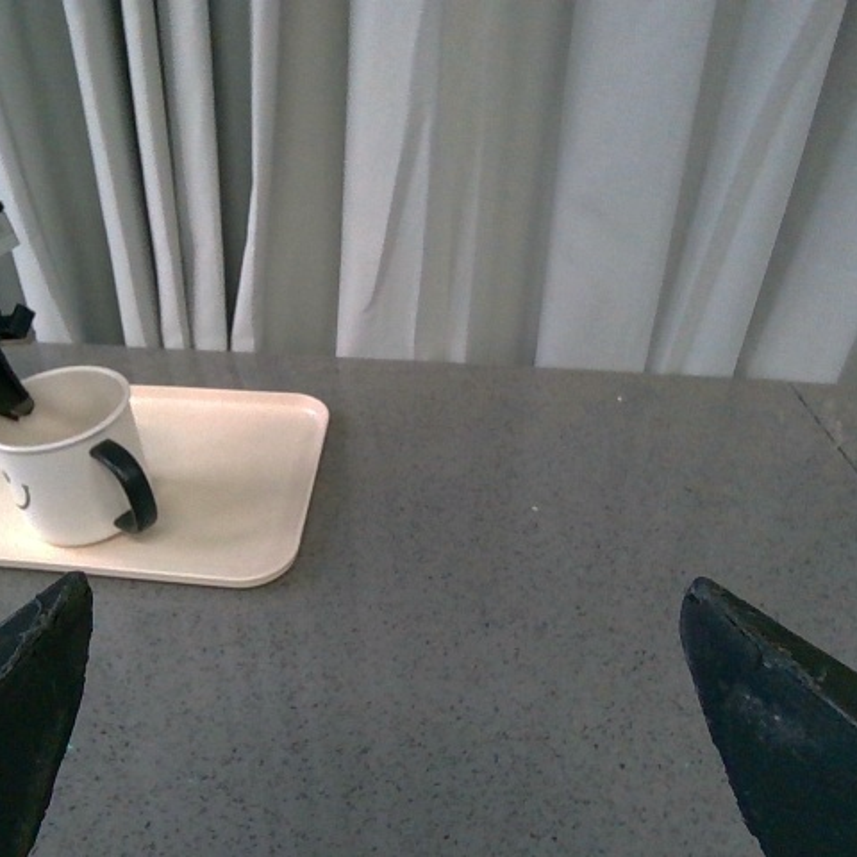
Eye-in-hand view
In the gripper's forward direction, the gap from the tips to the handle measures 28 centimetres.
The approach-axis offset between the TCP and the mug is 28 centimetres.
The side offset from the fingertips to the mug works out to 16 centimetres left.
